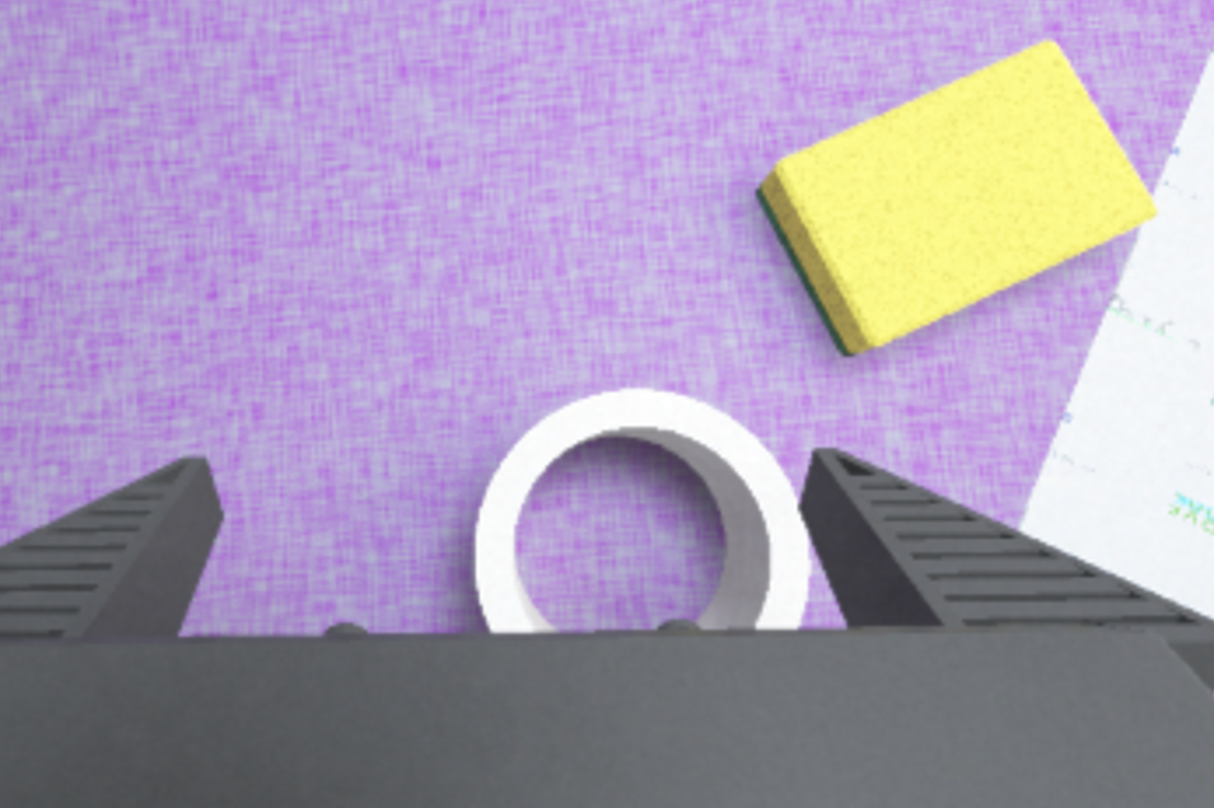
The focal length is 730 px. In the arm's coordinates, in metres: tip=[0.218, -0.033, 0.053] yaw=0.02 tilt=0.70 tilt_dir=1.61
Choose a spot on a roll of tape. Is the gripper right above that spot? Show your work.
Roll of tape: at (746, 519)
Where the gripper would land if lowered vertically: (514, 482)
Offset right in the image ~ 0.074 m
Offset up in the image ~ -0.013 m
Image right, in the arm's axes = (cos(yaw), sin(yaw)) = (cos(0.02), sin(0.02)) = (1.000, 0.020)
Image up, in the arm's axes = (-sin(yaw), cos(yaw)) = (-0.020, 1.000)
Move = offset right * image right + offset up * image up = 0.074 * (1.000, 0.020) + (-0.013) * (-0.020, 1.000) = (0.074, -0.012) m
Goal = tip + move = (0.218, -0.033) + (0.074, -0.012) = (0.292, -0.045) m
Length of the move = sqrt(0.074**2 + (-0.012)**2) = 0.075 m
Lined up (within 0.02 m)? 0.075 >= 0.02, so no
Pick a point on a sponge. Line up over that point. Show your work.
Sponge: at (953, 197)
Where the gripper would land if lowered vertically: (514, 482)
Offset right in the image ~ 0.152 m
Offset up in the image ~ 0.094 m
Image right, in the arm's axes = (cos(yaw), sin(yaw)) = (cos(0.02), sin(0.02)) = (1.000, 0.020)
Image up, in the arm's axes = (-sin(yaw), cos(yaw)) = (-0.020, 1.000)
Move = offset right * image right + offset up * image up = 0.152 * (1.000, 0.020) + 0.094 * (-0.020, 1.000) = (0.150, 0.097) m
Goal = tip + move = (0.218, -0.033) + (0.150, 0.097) = (0.368, 0.064) m
Length of the move = sqrt(0.150**2 + 0.097**2) = 0.179 m
Lined up already (within 0.02 m)? 0.179 >= 0.02, so no
